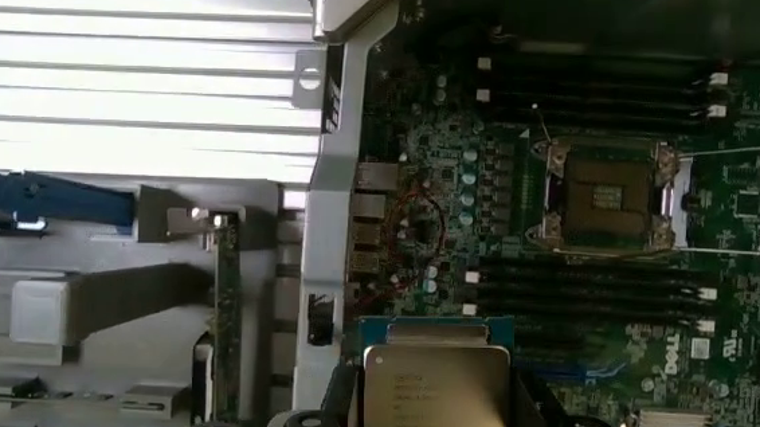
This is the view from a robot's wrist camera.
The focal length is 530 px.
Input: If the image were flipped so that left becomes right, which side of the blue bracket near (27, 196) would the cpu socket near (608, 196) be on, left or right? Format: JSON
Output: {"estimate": "left"}
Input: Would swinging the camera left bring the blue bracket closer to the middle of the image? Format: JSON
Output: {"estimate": "yes"}
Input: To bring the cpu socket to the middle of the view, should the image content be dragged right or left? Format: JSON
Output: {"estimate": "left"}
